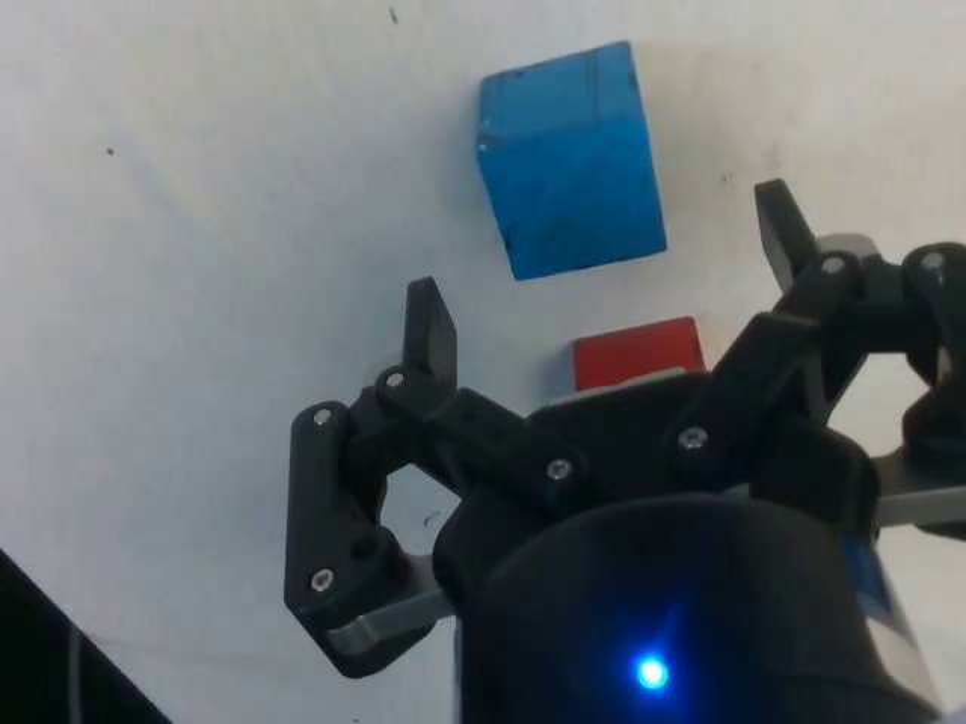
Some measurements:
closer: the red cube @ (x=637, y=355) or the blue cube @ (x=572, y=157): the blue cube
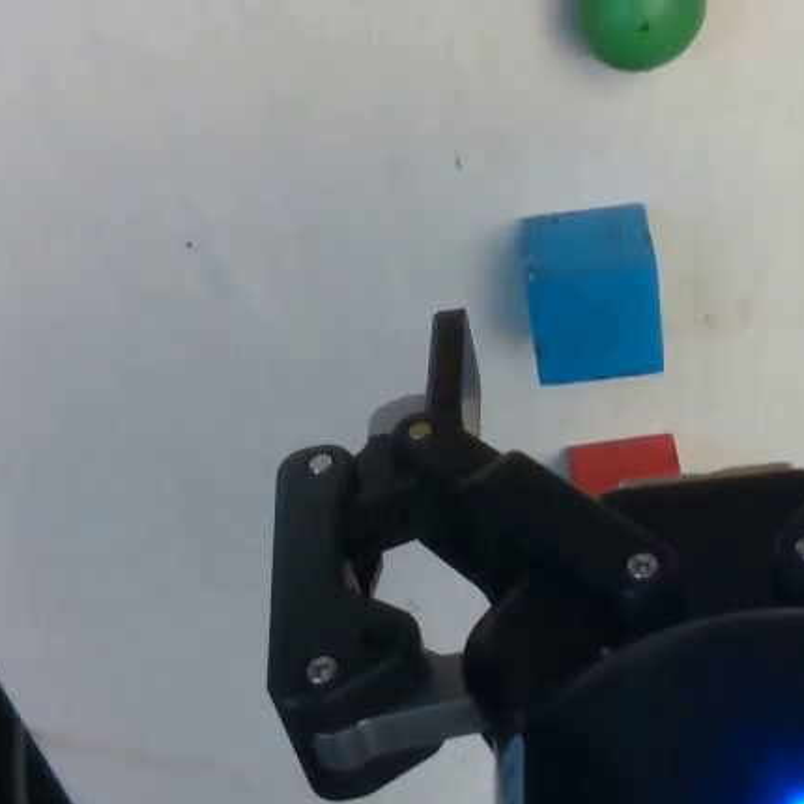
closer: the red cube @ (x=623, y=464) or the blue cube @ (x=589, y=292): the blue cube
